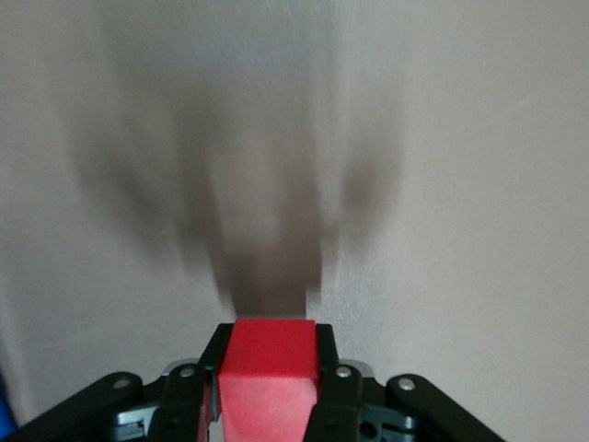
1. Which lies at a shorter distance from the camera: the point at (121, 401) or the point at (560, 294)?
the point at (121, 401)
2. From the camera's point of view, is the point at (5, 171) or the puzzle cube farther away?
not in view
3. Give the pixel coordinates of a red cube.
(271, 368)
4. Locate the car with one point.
not in frame
